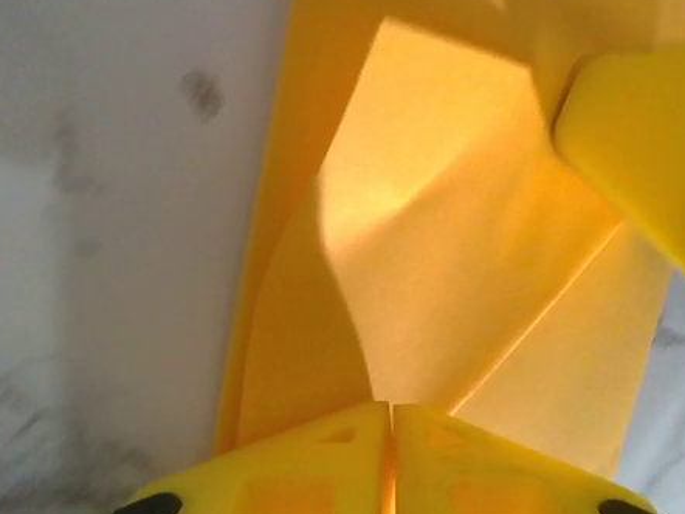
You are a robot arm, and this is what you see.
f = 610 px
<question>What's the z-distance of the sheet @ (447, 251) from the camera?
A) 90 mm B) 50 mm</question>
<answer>A</answer>
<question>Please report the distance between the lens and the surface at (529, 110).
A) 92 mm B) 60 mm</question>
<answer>A</answer>
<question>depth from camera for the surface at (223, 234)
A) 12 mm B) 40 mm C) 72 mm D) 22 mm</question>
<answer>C</answer>
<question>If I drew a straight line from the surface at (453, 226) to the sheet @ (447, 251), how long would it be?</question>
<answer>4 mm</answer>
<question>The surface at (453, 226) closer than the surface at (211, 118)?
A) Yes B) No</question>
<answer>B</answer>
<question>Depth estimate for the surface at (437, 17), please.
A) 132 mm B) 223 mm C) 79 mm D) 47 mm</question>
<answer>C</answer>
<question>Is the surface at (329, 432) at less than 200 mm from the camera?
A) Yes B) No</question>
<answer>A</answer>
